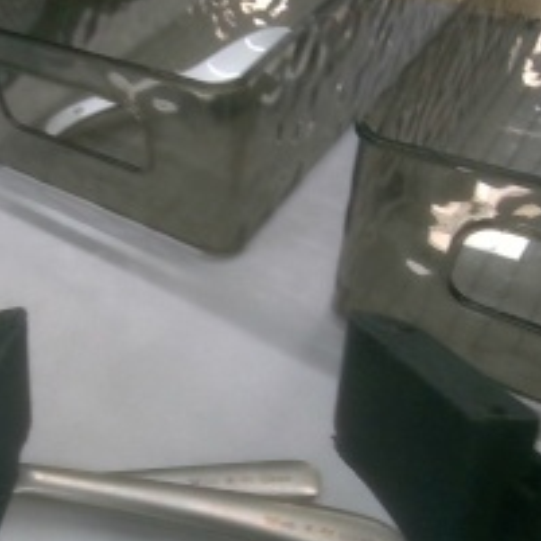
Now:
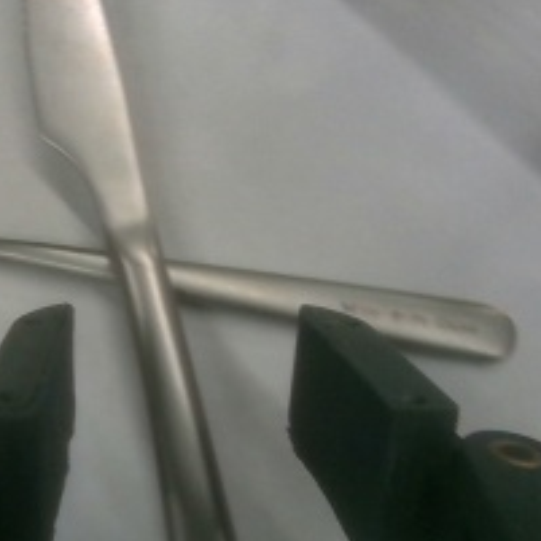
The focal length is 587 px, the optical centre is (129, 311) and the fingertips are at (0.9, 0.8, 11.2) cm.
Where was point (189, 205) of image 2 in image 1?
[73, 435]
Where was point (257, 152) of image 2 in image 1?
[118, 390]
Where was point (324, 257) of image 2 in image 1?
[176, 451]
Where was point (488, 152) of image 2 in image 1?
[273, 358]
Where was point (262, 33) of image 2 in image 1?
[111, 317]
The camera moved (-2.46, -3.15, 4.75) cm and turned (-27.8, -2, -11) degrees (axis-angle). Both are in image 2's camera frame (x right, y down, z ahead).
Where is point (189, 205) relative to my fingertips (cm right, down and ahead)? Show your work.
Same point in image 1: (73, 435)
Lens distortion: small
Corrected for the turn = (73, 435) rotated by (27.8, 2, 11) degrees = (98, 134)
Parallax in x = 98 − 189 = -91 px
Pixels from centre = 98 − 129 = -31 px
Depth = (focal length × move right − pixels from centre × move ahead) ÷ parallax = (587 × (-2.46) − (-31) × 4.75) ÷ (-91) = (-1444.02 − (-147.25)) ÷ (-91) = -1296.77 ÷ (-91) = 14.3 cm
Right of the camera = (x − centre x) × depth ÷ focal length = (189 − 129) × 14.3 ÷ 587 = 1.5 cm
Down from the camera = (y − centre y) × depth ÷ focal length = (205 − 311) × 14.3 ÷ 587 = -2.6 cm
Offset = (right, down, depth) − fingertips = (1.5, -2.6, 14.3) − (0.9, 0.8, 11.2) = (0.6, -3.4, 3.1) cm
Is that point where the fingertips would close? no
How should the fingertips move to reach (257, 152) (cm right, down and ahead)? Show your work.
Same point in image 1: (118, 390)
Lens distortion: small
Corrected for the turn = (118, 390) rotated by (27.8, 2, 11) degrees = (152, 96)
Parallax in x = 152 − 257 = -105 px
Pixels from centre = 152 − 129 = 23 px
Depth = (focal length × move right − pixels from centre × move ahead) ÷ parallax = (587 × (-2.46) − 23 × 4.75) ÷ (-105) = (-1444.02 − 109.25) ÷ (-105) = -1553.27 ÷ (-105) = 14.8 cm
Right of the camera = (x − centre x) × depth ÷ focal length = (257 − 129) × 14.8 ÷ 587 = 3.2 cm
Down from the camera = (y − centre y) × depth ÷ focal length = (152 − 311) × 14.8 ÷ 587 = -4.0 cm
Offset = (right, down, depth) − fingertips = (3.2, -4.0, 14.8) − (0.9, 0.8, 11.2) = (2.3, -4.8, 3.6) cm
Is that point where the fingertips would close? no
